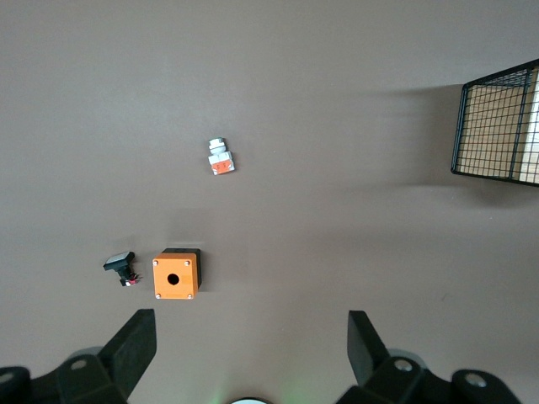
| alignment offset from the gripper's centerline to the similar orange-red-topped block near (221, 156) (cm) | 8 left; 11 up |
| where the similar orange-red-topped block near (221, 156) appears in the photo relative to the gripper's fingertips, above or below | above |
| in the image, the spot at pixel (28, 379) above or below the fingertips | below |
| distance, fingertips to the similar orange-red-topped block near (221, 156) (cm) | 45 |
